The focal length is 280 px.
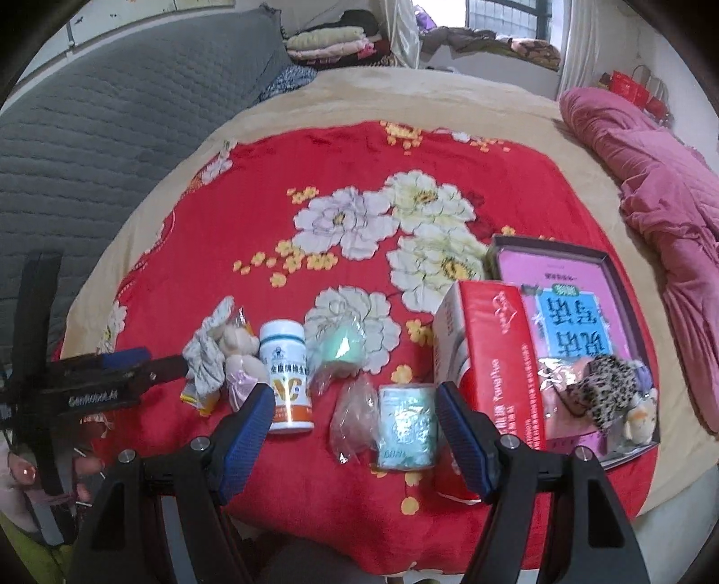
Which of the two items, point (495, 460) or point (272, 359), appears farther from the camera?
point (272, 359)

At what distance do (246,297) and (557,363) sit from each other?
1.264ft

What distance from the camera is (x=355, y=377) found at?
10.66 inches

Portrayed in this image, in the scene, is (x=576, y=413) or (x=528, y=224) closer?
(x=576, y=413)

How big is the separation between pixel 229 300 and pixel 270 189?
1.006 ft

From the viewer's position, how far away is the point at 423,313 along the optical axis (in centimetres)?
30.1

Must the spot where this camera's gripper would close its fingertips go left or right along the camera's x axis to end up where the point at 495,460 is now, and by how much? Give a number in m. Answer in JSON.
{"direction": "right", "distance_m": 0.042}

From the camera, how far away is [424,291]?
316mm

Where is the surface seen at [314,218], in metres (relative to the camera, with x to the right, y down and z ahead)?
(-0.066, -0.150, 0.411)

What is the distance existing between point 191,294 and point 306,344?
0.661 feet

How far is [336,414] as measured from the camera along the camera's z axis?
9.05 inches

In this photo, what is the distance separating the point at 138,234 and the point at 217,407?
483 millimetres

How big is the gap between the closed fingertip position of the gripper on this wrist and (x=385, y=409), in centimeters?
11.7

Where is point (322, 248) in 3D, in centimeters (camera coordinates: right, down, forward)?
(-4.8, -9.1, 37.5)

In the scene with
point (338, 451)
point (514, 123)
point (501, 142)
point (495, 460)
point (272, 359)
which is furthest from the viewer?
point (514, 123)

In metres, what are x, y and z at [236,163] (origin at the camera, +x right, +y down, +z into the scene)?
(-0.285, -0.355, 0.536)

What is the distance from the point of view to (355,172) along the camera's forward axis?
18.23 inches

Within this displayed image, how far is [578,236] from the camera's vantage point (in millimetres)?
353

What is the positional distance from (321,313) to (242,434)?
237 millimetres

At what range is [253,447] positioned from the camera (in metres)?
0.09

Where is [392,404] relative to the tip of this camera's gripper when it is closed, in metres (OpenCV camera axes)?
(0.030, 0.044, 0.106)

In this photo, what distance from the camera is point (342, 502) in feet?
0.67

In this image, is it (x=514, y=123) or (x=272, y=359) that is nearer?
(x=272, y=359)

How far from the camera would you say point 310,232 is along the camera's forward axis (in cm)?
39.6

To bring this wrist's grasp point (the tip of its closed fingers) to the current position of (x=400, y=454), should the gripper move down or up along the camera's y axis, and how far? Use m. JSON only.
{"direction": "down", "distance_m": 0.082}

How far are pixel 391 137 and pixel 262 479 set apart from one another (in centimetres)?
62.3

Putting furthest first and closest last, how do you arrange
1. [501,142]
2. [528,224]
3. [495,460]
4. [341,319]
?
[501,142] → [528,224] → [341,319] → [495,460]
